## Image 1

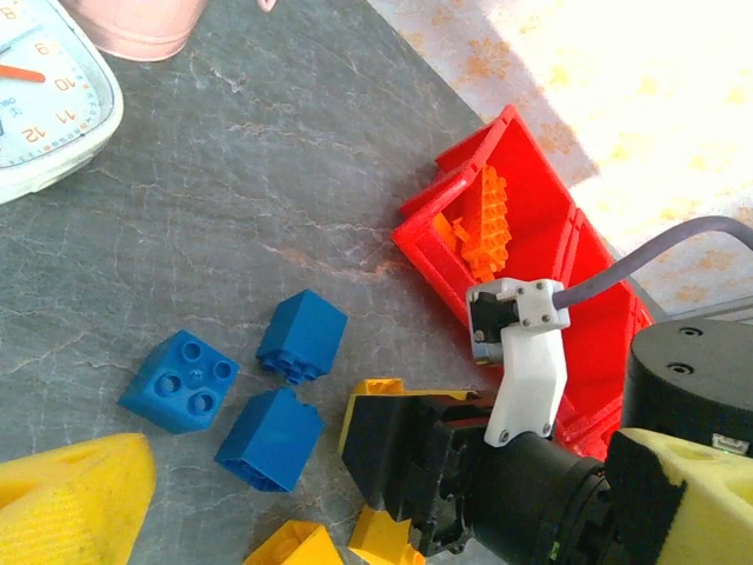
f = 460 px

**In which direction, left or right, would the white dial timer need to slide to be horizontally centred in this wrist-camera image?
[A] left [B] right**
[B]

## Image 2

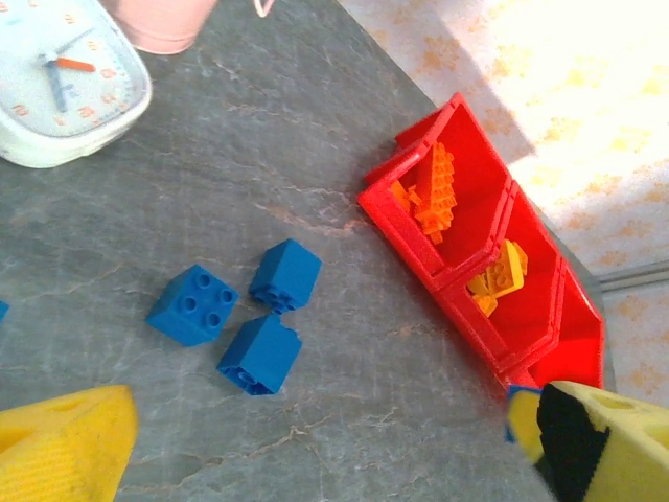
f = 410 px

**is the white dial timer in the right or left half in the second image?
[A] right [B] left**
[B]

